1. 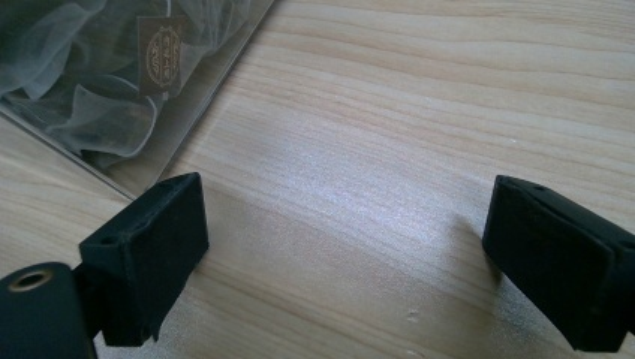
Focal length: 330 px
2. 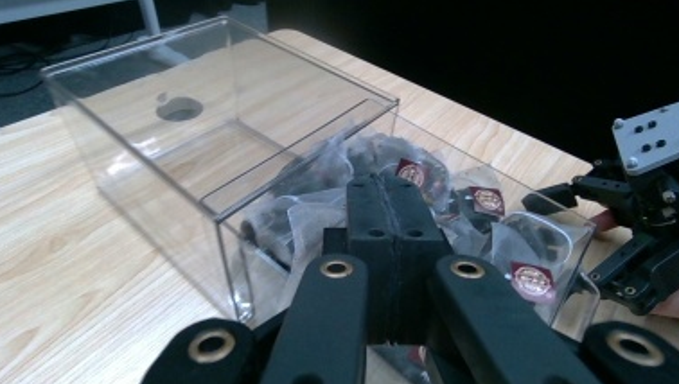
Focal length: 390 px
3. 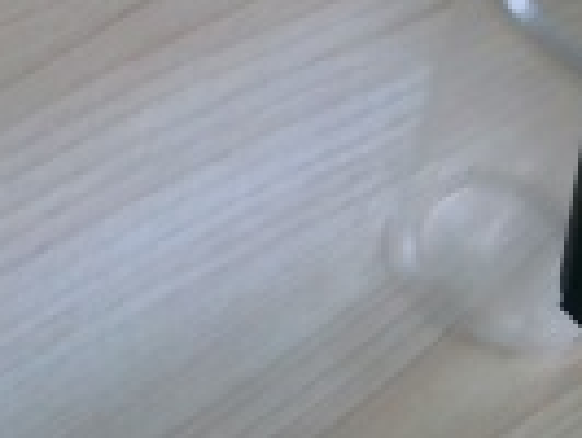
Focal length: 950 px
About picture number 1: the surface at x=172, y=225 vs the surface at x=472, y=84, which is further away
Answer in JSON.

{"answer": "surface at x=472, y=84"}

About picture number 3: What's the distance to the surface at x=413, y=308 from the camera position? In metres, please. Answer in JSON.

{"answer_m": 0.217}

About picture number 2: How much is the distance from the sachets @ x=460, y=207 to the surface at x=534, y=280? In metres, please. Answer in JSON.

{"answer_m": 0.059}

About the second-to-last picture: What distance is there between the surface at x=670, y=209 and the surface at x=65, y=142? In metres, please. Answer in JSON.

{"answer_m": 0.493}

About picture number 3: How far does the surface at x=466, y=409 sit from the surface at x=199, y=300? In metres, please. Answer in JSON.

{"answer_m": 0.059}

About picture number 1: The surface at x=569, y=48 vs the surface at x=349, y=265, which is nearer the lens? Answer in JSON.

{"answer": "surface at x=349, y=265"}

